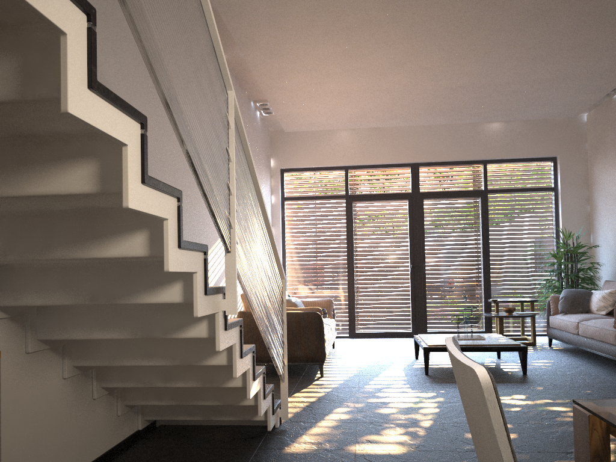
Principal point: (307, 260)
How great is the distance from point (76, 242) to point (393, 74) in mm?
5285

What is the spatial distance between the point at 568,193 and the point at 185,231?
6614 mm

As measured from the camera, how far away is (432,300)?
8891 mm

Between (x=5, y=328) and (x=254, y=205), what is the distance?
4.26 feet

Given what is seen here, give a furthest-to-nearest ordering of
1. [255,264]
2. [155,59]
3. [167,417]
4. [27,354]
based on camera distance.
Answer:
[167,417] > [255,264] > [27,354] > [155,59]

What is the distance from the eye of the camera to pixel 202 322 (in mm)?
2361

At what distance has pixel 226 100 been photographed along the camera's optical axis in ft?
7.55

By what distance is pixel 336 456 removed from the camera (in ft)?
10.2

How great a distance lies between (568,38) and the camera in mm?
5439

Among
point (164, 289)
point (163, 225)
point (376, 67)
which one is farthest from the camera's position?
point (376, 67)

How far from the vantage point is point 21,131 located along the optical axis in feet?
4.80

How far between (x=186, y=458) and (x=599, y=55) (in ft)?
19.3

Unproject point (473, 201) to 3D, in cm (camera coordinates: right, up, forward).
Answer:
(276, 97, 887)

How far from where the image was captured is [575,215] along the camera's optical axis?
8525mm

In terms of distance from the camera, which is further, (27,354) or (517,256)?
(517,256)

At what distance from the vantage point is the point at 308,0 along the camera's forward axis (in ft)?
15.0

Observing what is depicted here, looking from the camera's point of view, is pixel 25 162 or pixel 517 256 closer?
pixel 25 162

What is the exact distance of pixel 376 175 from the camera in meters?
9.05

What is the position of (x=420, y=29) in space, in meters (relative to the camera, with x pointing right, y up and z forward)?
(1.08, 2.24, 5.15)

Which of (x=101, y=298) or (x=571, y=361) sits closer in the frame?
(x=101, y=298)

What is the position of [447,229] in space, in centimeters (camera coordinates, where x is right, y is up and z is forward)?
(233, 51, 890)

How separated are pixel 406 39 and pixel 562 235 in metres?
4.21

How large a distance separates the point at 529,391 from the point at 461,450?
181 centimetres
